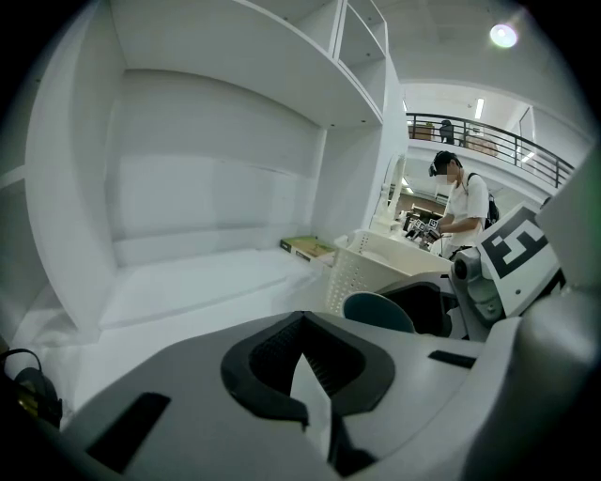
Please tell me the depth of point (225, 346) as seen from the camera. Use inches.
about 2.1 in
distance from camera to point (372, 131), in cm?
about 38.2 cm
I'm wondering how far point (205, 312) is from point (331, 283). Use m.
about 0.233 m
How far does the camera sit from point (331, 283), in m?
about 0.251 m
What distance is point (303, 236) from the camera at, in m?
about 0.628 m
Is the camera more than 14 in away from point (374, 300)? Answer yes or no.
no
